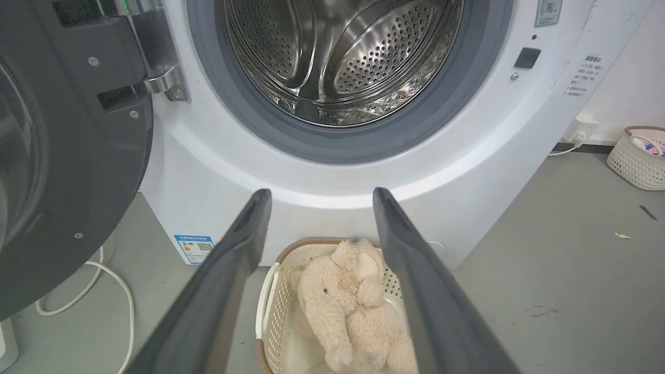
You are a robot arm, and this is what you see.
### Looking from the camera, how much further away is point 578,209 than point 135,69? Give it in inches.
Around 21in.

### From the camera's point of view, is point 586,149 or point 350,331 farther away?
Point 586,149.

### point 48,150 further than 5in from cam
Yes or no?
Yes.

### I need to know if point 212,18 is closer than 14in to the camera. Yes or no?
Yes.

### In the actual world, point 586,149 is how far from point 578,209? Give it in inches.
Around 17in.

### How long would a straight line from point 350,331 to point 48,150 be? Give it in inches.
Around 17in.

